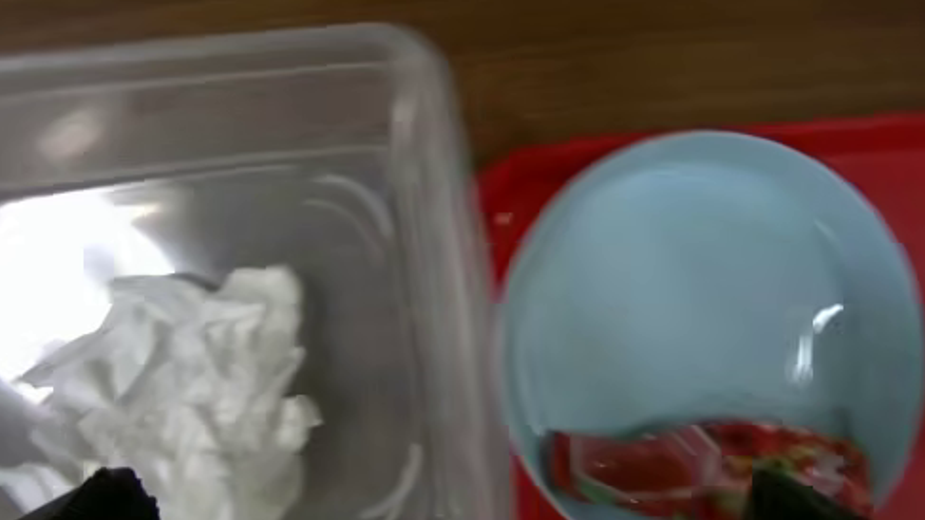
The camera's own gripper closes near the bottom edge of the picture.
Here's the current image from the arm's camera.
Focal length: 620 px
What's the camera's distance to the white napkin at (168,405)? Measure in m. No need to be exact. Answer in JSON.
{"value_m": 0.22}
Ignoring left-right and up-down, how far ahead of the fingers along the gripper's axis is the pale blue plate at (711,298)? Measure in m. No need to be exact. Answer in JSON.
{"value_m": 0.17}
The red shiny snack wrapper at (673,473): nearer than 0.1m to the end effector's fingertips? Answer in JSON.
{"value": false}
